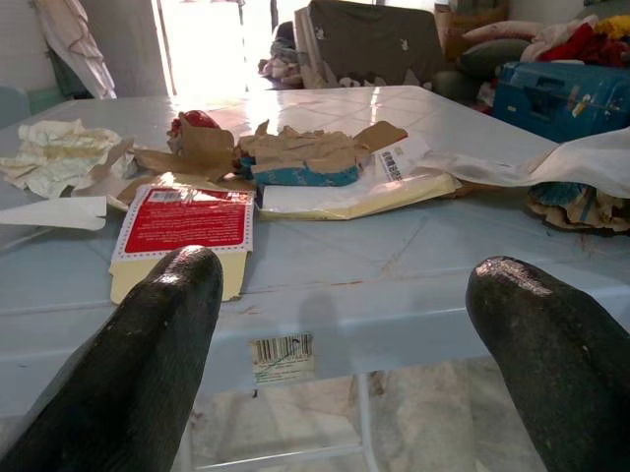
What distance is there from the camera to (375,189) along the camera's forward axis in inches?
13.05

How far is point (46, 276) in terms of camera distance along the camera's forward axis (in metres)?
0.247

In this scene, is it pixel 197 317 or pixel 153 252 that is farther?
pixel 153 252

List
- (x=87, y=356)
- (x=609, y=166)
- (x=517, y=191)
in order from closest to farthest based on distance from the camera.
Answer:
(x=87, y=356)
(x=609, y=166)
(x=517, y=191)

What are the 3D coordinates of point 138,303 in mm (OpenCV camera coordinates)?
(-32, 12, 71)

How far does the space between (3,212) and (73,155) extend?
16.6 centimetres

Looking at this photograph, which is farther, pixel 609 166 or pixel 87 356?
pixel 609 166

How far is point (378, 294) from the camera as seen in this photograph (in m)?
0.232

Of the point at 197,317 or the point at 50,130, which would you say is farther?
the point at 50,130

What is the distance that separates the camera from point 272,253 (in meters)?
0.270

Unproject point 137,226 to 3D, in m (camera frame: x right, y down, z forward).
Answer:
(-0.119, -0.005, 0.263)

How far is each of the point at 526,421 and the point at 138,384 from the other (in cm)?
7.3

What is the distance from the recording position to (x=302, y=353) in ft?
0.697

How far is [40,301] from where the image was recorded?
227mm

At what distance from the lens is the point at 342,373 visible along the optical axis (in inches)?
8.72

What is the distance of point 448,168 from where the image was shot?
0.313m

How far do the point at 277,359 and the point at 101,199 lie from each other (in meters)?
0.167

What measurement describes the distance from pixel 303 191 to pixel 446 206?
120mm

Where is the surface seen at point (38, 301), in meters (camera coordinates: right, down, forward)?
(-0.159, 0.038, 0.227)

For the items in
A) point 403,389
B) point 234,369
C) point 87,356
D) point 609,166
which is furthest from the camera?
point 403,389

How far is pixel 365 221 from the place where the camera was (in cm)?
31.0

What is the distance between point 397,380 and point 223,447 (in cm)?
47.4
